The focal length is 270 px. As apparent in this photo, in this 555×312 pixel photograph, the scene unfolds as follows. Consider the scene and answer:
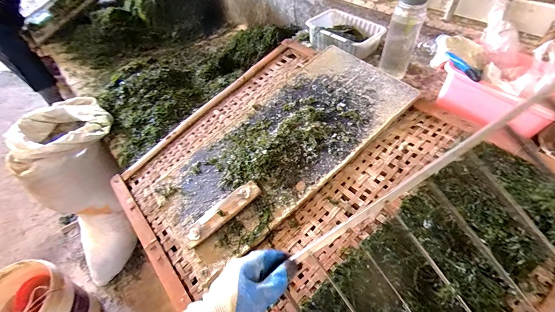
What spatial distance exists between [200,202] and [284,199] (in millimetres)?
230

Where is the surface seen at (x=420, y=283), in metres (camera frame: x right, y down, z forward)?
(0.257, 0.229, 0.482)

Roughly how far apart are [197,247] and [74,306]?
95.1cm

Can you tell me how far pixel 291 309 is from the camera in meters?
0.535

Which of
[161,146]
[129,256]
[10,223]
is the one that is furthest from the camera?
[10,223]

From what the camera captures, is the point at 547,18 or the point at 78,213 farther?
the point at 78,213

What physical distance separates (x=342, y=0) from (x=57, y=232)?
6.818 ft

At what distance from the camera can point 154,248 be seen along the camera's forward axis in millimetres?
690

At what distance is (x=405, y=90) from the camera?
0.725 m

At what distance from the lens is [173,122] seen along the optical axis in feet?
3.461

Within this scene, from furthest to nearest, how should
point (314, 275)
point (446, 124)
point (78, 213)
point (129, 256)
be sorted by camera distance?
point (129, 256) > point (78, 213) > point (446, 124) > point (314, 275)

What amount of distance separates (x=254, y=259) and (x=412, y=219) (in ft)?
1.161

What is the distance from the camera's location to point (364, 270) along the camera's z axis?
1.708 feet

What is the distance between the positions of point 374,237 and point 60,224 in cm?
201.0

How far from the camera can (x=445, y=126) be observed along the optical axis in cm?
67.6

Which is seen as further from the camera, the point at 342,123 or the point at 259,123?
the point at 259,123

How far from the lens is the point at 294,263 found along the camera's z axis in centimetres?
37.9

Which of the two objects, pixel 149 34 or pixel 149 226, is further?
pixel 149 34

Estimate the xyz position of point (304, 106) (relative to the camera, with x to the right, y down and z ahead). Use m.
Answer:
(0.080, -0.145, 0.785)

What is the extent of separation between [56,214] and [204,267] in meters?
1.738

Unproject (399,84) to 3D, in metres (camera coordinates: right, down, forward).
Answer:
(0.337, -0.197, 0.740)

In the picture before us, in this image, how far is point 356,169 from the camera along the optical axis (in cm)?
66.2

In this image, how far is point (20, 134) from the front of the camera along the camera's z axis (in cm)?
100.6
